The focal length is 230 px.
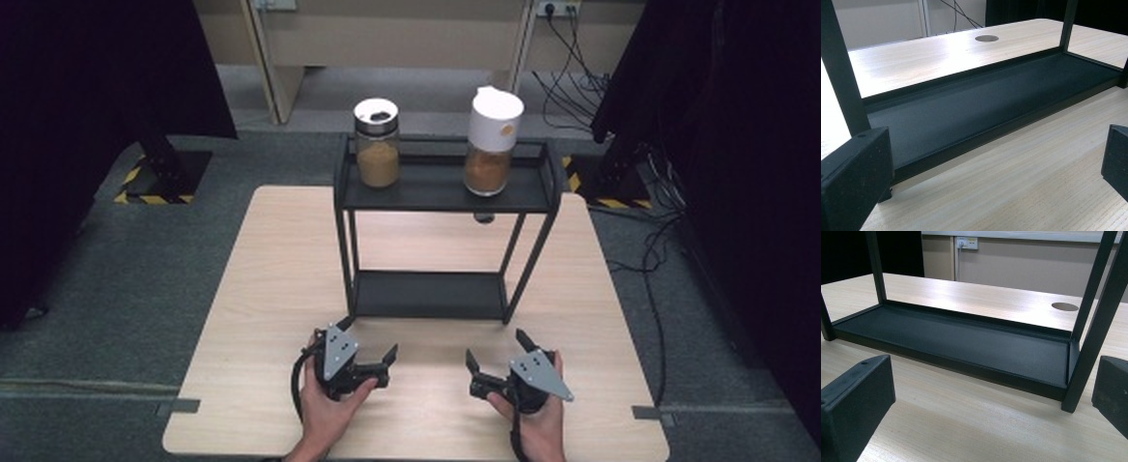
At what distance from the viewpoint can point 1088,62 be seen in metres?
0.321

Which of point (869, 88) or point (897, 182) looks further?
point (869, 88)

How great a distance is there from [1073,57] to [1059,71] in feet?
0.205

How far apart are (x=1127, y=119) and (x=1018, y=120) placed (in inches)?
4.42

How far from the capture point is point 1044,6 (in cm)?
123.7

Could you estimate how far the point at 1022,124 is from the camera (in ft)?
0.685

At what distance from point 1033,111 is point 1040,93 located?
0.155 feet

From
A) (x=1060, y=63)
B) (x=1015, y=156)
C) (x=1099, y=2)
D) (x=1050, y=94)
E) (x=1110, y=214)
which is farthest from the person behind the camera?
(x=1099, y=2)

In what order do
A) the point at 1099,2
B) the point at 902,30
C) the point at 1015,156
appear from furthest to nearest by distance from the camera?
1. the point at 902,30
2. the point at 1099,2
3. the point at 1015,156

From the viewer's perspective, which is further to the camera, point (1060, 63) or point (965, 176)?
point (1060, 63)

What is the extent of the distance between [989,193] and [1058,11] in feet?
4.156

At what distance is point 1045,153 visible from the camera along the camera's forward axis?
0.593 feet

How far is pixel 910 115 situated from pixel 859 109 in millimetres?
89

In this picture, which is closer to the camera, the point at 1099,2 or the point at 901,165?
the point at 901,165

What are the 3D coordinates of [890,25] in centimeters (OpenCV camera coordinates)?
(-51.5, -55.4, 138.9)

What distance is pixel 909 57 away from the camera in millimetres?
364

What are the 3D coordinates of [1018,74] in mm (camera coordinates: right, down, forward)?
(58, -54, 293)

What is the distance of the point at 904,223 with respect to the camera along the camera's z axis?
0.135 m

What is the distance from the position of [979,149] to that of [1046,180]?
0.189ft

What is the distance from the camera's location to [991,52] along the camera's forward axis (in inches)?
15.26

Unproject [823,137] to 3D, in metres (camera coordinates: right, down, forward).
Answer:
(-0.136, 0.020, 0.203)

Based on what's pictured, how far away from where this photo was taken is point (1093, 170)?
165 millimetres

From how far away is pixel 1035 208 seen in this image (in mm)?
140
